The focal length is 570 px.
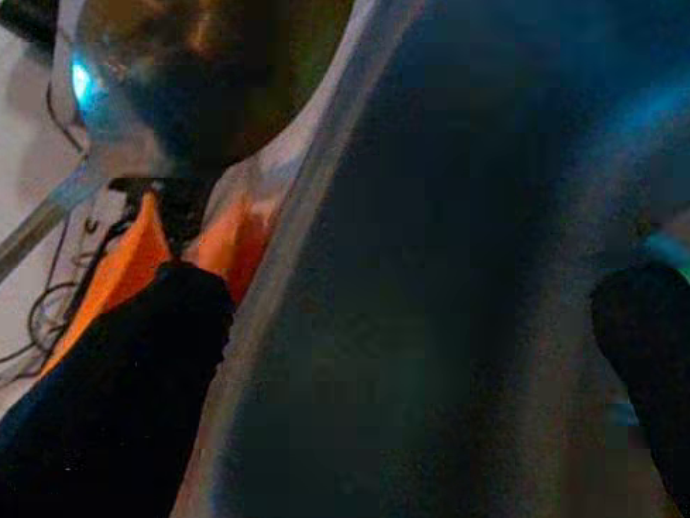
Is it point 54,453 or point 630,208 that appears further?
point 630,208

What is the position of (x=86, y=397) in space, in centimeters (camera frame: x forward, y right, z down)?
(6.8, -3.0, 1.6)

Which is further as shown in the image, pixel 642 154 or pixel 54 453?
pixel 642 154

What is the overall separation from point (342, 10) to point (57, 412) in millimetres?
94

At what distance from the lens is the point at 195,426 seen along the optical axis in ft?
0.28

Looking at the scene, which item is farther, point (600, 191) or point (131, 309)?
point (600, 191)

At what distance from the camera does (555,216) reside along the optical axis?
0.34 metres

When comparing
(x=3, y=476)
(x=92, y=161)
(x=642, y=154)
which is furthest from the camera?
(x=642, y=154)

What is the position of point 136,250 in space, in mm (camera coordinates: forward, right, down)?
(346, -126, -5)

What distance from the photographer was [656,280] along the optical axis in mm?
88

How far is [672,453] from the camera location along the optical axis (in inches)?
2.91

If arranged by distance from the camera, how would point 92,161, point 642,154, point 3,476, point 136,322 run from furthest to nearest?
point 642,154, point 92,161, point 136,322, point 3,476

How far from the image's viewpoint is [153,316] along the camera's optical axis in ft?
0.27

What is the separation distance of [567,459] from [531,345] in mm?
63

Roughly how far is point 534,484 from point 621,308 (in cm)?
22.8

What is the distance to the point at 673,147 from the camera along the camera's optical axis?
0.31 m

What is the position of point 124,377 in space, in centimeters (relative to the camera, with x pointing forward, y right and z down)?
(7.2, -2.7, 1.5)

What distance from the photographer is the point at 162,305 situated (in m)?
0.09

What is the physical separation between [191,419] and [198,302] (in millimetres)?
18

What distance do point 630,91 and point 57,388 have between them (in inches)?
13.23

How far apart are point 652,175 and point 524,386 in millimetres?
144

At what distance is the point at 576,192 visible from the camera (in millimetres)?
335

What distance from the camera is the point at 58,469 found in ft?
0.20
